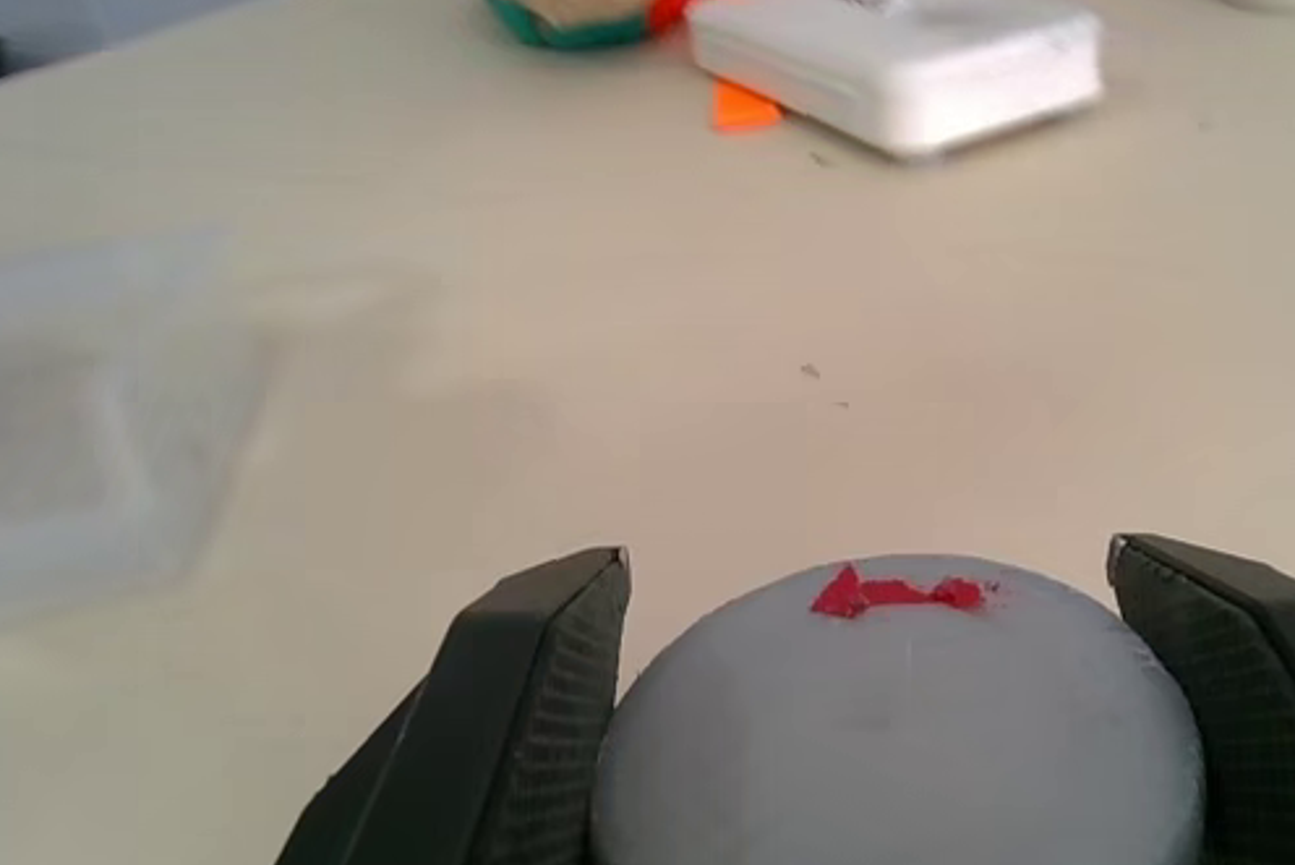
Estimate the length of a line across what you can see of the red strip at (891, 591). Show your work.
Actual span ≈ 1.4 cm
Edges: (823, 591), (982, 591)
Apparent span = 982 - 823 = 159 px
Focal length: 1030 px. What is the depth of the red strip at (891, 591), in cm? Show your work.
Distance = focal length * actual span / apparent span = 1030 * 1.4 / 159 = 9.1 cm
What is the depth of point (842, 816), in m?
0.072
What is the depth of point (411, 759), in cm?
6.4
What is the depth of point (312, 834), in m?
0.063
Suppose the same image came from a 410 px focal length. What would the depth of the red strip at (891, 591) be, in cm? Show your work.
Distance = focal length * actual span / apparent span = 410 * 1.4 / 159 = 3.6 cm
